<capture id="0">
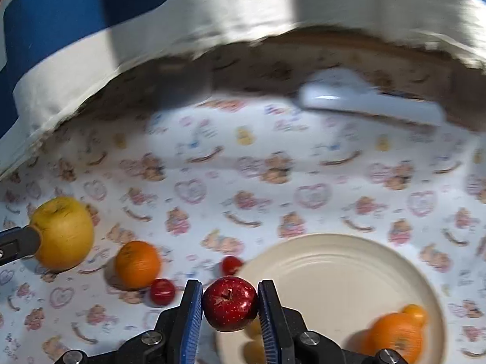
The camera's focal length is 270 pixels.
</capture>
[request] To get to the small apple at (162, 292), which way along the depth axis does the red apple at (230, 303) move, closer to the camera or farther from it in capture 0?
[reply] farther
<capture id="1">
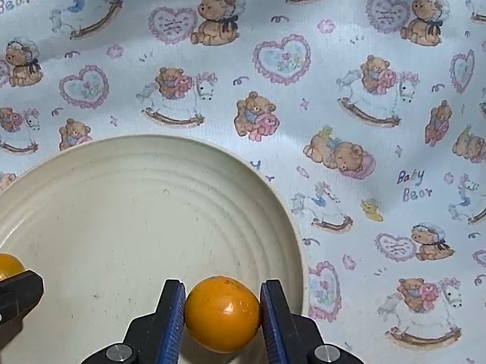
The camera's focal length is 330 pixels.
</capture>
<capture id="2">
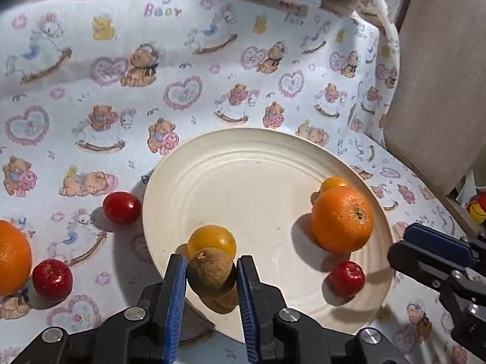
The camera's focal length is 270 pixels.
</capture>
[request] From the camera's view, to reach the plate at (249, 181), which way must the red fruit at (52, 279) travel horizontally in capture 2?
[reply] right
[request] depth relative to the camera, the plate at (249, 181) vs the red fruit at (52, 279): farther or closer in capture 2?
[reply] farther
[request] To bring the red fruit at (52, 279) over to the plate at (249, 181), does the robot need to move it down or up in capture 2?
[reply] up
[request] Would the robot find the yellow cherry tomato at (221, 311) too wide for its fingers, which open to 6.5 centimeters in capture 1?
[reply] Nope.
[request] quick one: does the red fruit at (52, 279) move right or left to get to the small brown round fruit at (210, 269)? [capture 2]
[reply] right
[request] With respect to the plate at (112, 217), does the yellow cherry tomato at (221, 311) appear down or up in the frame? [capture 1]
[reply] down
